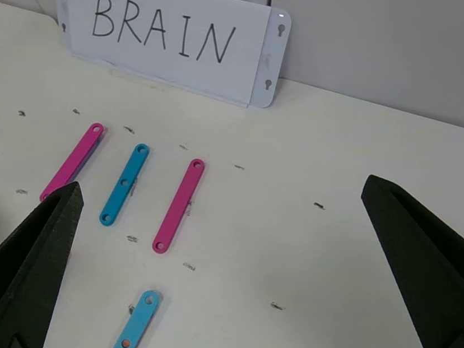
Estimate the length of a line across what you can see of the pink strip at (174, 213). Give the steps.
Real size ≈ 12.8 cm
Edge pixels: (157, 252), (200, 159)
Size in the image = √((200 - 157)² + (252 - 159)²) = 102 px
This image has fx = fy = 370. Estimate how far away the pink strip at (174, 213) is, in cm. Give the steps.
Depth = focal length × real size / size in the image = 370 × 12.8 / 102 = 46.4 cm
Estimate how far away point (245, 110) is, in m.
0.492
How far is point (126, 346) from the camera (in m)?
0.382
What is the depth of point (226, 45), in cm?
45.9
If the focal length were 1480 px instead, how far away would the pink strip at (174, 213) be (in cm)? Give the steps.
Depth = focal length × real size / size in the image = 1480 × 12.8 / 102 = 185.7 cm
